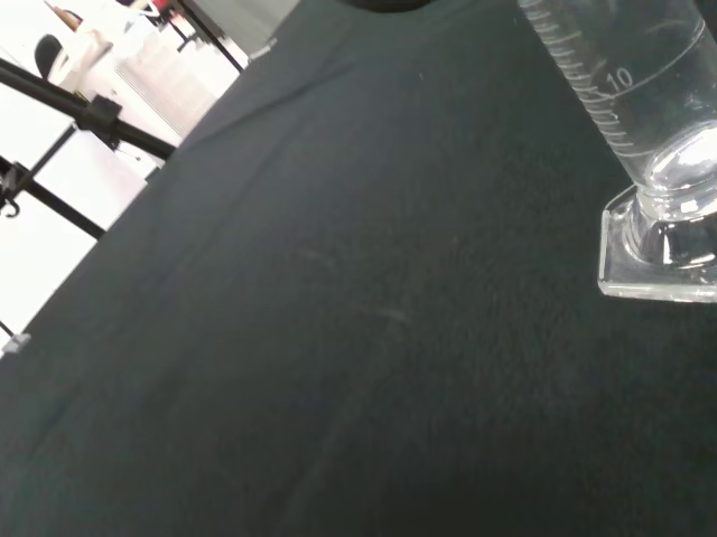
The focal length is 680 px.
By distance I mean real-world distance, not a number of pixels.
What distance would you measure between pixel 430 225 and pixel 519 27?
0.152 meters

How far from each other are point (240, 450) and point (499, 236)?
0.129 m

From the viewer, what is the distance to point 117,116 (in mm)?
741

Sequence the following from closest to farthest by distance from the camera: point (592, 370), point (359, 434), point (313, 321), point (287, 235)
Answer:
1. point (592, 370)
2. point (359, 434)
3. point (313, 321)
4. point (287, 235)

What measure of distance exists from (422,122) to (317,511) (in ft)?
0.737

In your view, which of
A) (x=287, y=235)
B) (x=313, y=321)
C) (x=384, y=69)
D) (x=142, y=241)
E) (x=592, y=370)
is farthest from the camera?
(x=142, y=241)

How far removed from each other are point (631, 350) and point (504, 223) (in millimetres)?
87

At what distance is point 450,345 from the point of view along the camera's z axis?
23.0 cm

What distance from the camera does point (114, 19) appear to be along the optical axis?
2418 mm

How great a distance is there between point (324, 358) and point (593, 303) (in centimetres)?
11.2

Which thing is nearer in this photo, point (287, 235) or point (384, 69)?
point (287, 235)

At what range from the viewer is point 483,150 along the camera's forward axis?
1.006ft

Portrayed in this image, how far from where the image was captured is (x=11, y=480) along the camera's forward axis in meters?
0.393

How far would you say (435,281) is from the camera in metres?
0.261

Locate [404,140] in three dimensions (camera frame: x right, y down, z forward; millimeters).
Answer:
(23, -70, 369)

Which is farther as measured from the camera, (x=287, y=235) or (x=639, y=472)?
(x=287, y=235)

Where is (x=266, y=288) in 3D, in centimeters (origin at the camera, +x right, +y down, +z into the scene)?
(-5.0, 1.0, 35.4)

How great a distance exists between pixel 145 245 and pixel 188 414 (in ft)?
0.886

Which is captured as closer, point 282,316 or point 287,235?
point 282,316

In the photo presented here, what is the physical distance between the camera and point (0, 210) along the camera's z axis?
32.91 inches

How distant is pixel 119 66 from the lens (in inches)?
92.50

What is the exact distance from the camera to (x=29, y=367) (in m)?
0.523

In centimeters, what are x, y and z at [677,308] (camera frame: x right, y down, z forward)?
(8.3, 1.0, 18.2)
